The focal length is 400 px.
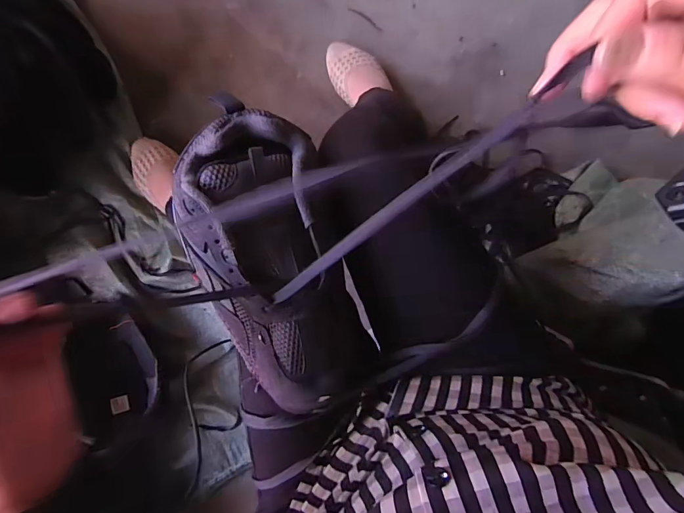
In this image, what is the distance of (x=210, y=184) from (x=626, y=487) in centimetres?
31.2

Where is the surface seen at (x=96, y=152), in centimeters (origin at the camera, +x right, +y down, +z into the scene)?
(-42.7, -18.1, 69.3)

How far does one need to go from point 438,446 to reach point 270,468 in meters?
0.18

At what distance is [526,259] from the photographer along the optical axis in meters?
0.59

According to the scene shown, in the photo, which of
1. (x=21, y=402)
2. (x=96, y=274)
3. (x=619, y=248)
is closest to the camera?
(x=21, y=402)

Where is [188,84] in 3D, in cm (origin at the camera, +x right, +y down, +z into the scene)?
(-29.5, -33.0, 76.4)

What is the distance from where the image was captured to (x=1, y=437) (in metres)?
0.22

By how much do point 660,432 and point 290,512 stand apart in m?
0.48

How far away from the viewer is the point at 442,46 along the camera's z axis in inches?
29.76

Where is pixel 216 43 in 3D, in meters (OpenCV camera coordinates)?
(-0.241, -0.409, 0.765)

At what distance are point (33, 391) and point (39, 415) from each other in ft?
0.05

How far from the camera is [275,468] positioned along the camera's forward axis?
0.37 m

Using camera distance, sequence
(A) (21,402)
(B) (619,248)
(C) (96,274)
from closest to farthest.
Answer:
1. (A) (21,402)
2. (B) (619,248)
3. (C) (96,274)

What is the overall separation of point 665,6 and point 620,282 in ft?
1.46

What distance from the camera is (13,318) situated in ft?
0.77

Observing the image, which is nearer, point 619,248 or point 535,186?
point 619,248

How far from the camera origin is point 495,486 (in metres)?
0.22

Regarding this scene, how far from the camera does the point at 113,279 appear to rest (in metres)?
0.72

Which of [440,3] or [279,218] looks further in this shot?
[440,3]

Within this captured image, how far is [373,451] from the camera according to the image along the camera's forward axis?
325mm

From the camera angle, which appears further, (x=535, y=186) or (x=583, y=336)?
(x=535, y=186)

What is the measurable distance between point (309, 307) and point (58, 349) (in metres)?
0.17

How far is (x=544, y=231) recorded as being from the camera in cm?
68.8
